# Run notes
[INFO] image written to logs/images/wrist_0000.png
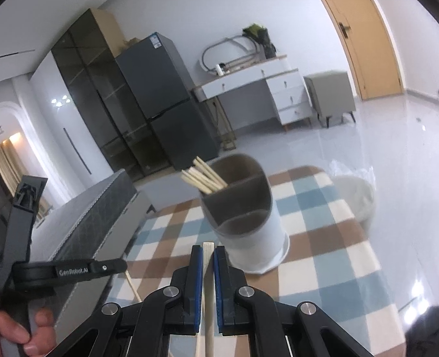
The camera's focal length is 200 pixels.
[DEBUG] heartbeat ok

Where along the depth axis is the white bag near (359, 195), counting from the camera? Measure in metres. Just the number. 0.56
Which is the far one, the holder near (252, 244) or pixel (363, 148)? pixel (363, 148)
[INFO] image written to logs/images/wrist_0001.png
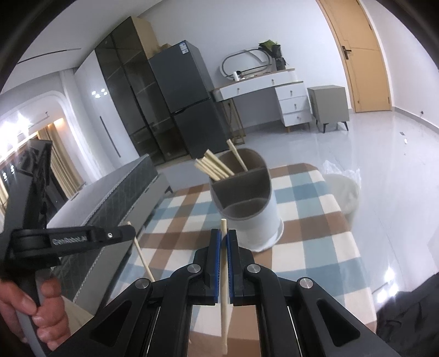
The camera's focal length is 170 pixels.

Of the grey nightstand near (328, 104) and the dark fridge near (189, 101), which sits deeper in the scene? dark fridge
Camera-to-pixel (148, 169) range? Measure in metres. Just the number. 1.18
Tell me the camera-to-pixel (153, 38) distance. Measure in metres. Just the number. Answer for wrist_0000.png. 1.42
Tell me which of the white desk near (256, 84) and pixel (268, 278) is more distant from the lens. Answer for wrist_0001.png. white desk near (256, 84)
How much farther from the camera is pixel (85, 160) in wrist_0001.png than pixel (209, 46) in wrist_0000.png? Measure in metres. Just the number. 0.35
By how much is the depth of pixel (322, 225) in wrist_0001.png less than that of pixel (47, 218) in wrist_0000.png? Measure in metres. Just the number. 1.08
